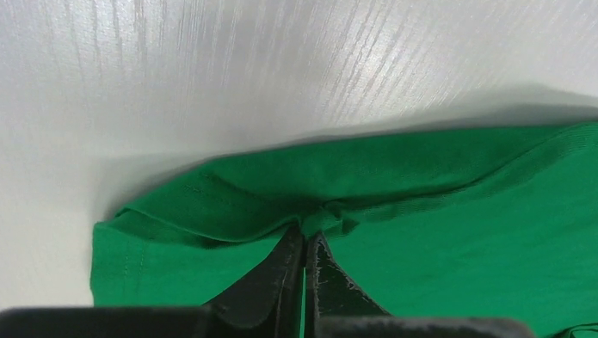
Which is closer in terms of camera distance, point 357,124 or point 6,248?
point 357,124

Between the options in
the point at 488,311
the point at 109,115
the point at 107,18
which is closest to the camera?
the point at 107,18

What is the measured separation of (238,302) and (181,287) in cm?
12.5

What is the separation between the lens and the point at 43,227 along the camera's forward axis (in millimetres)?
157

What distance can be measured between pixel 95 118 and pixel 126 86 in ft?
0.056

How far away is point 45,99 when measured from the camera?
11.4 centimetres

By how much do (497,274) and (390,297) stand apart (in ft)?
0.222

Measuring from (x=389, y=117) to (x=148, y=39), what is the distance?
78mm

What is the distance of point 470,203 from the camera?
0.156m

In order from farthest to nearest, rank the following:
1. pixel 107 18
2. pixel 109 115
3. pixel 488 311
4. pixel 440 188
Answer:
pixel 488 311, pixel 440 188, pixel 109 115, pixel 107 18

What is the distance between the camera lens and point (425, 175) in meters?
0.141

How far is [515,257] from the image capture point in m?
0.201

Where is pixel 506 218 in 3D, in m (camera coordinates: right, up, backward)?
(0.100, -0.024, -0.169)

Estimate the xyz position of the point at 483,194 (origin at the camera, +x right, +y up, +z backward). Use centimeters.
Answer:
(7.9, -1.1, -15.2)

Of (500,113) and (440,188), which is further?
(440,188)

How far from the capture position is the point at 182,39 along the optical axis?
10.3 cm

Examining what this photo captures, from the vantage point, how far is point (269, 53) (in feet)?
0.351

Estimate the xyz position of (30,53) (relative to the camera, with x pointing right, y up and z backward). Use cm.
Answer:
(-7.1, 3.1, -10.3)

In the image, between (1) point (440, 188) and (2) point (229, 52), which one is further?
(1) point (440, 188)

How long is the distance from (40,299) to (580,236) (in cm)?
29.2

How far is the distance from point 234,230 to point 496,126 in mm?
110

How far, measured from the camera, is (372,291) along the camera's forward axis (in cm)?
21.7

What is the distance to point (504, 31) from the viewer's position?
105mm
